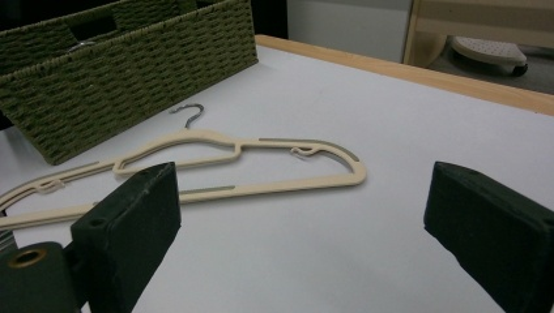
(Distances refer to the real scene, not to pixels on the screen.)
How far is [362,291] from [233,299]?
0.317 ft

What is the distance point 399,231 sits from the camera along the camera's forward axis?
24.2cm

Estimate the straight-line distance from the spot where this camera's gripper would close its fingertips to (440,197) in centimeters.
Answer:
4.9

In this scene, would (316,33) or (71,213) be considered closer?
(71,213)

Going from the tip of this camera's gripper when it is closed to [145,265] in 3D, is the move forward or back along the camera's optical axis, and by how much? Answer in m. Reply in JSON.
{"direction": "back", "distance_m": 0.039}

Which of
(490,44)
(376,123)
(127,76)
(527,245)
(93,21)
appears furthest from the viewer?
(490,44)

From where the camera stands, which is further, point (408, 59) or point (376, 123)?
point (408, 59)

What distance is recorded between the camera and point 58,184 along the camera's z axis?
33.9cm

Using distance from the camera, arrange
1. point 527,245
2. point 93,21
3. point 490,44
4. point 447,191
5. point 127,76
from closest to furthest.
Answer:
point 527,245 → point 447,191 → point 127,76 → point 93,21 → point 490,44

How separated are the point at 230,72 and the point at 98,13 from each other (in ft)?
0.949

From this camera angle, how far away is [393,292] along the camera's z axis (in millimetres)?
205

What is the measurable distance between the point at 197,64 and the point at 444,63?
1741 millimetres

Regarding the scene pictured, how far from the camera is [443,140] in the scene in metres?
0.322

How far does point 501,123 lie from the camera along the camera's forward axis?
0.331 metres

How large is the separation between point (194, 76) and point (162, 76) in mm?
52

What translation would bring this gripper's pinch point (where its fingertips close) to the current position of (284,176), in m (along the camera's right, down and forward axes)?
(-0.001, 0.016, 0.195)

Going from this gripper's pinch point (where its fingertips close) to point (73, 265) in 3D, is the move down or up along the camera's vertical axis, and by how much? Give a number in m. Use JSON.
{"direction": "down", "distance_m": 0.017}

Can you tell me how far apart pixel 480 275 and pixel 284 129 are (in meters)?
0.306

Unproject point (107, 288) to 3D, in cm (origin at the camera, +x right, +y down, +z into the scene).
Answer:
(-3.7, 2.9, 6.2)

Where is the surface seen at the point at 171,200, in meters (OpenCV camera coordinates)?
(-0.033, 0.014, 0.089)

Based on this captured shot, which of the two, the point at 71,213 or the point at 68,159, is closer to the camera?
the point at 71,213

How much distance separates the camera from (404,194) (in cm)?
27.0

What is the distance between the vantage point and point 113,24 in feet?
1.884

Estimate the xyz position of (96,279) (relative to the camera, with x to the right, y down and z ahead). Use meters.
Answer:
(-0.039, 0.027, 0.062)

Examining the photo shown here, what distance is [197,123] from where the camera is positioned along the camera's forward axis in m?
0.410

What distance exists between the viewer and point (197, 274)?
233mm

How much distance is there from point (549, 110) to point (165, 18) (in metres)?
0.696
